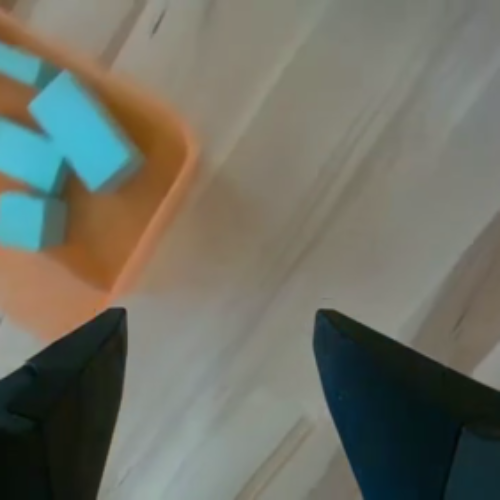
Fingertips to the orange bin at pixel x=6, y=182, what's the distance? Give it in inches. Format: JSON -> {"estimate_in": 9.0}
